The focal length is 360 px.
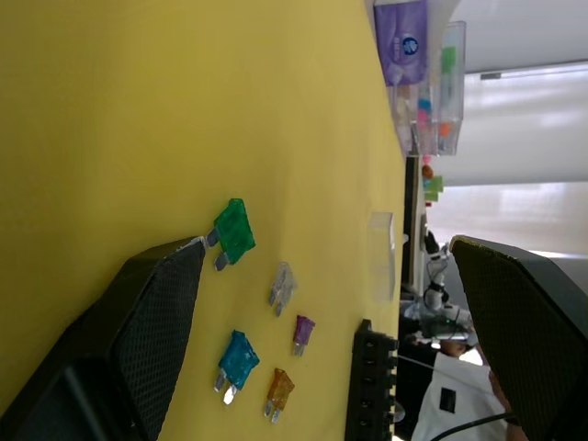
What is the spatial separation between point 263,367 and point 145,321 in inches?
3.47

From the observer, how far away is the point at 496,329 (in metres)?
0.08

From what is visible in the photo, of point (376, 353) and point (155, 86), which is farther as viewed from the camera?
point (376, 353)

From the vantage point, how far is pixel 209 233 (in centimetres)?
10.7

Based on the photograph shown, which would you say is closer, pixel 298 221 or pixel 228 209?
pixel 228 209

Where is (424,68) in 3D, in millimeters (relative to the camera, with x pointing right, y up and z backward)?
(186, 207, -508)

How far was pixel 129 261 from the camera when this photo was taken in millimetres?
76

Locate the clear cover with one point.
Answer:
(381, 256)

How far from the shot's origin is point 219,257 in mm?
111

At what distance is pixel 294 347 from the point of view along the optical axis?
0.17 metres

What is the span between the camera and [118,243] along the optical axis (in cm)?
7.6

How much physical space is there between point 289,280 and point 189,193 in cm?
7.4

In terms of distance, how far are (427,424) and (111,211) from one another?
113.9 cm

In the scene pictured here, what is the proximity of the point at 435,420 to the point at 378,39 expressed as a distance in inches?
38.63

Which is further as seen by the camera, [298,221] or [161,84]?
[298,221]

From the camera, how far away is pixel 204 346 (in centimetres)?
10.4

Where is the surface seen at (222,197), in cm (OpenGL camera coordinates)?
(-2.2, 0.5, -11.3)

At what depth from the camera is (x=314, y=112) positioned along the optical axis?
0.636 ft
